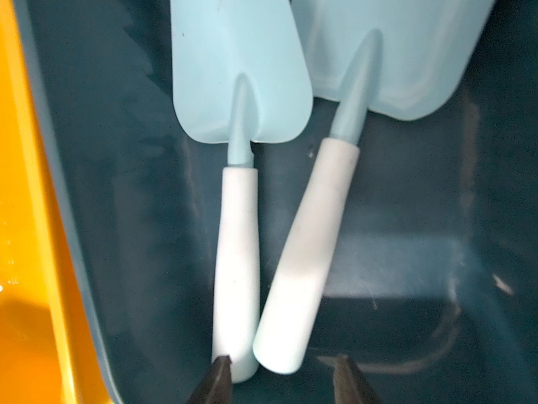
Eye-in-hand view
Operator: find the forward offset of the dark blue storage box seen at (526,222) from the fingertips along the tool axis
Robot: 1.8 centimeters
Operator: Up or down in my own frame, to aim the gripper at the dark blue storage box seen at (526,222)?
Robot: Up
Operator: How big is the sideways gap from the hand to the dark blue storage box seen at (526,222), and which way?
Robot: Right 8.2 centimeters
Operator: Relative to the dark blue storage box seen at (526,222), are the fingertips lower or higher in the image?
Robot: Lower
